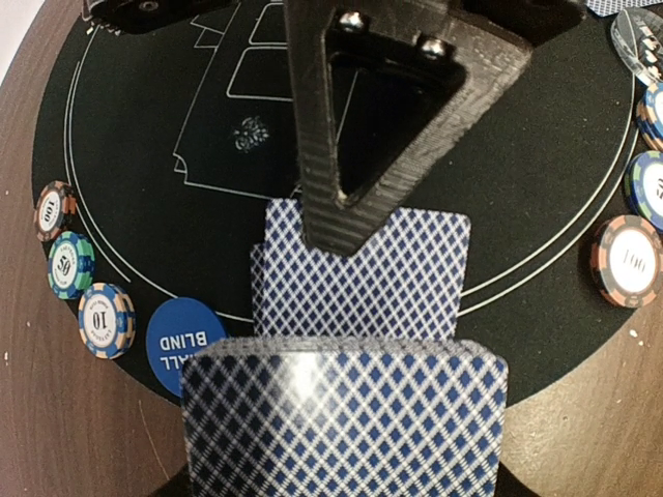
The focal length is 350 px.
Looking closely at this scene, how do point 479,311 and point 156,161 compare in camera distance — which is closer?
point 479,311

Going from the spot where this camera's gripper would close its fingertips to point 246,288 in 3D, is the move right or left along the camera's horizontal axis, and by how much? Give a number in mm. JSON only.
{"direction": "left", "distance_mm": 43}

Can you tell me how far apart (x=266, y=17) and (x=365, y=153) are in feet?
0.358

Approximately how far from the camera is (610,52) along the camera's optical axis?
0.128 m

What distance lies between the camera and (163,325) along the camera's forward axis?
15.1 cm

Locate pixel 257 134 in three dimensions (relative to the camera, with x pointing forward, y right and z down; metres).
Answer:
(0.156, -0.040, -0.060)

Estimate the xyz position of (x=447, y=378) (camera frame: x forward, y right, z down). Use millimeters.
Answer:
(58, 19, 21)

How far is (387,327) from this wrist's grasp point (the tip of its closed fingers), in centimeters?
3.6

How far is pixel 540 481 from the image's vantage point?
11.9cm

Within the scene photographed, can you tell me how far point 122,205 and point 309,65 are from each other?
0.147m

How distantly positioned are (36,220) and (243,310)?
0.554 ft

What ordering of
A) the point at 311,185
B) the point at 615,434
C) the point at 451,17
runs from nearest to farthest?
the point at 451,17
the point at 311,185
the point at 615,434

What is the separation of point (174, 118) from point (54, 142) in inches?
4.89

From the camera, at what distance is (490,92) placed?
75 millimetres

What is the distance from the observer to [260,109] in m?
0.157

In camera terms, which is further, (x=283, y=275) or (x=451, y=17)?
(x=283, y=275)

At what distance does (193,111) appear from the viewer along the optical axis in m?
0.165

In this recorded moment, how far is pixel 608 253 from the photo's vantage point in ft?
0.373

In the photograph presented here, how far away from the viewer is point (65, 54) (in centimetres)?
20.3

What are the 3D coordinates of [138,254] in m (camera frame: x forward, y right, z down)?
(0.162, -0.106, -0.003)

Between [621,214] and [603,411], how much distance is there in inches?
3.54

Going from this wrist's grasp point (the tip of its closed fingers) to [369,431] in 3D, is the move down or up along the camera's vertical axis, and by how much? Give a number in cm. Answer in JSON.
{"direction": "up", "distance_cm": 2.2}

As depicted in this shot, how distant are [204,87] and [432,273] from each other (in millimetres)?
155

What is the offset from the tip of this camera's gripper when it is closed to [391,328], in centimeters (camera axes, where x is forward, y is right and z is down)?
(0.7, 1.4, -3.3)

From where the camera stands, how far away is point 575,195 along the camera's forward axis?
0.127m

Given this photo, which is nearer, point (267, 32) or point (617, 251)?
point (617, 251)

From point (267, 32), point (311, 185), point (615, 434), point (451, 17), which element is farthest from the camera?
point (267, 32)
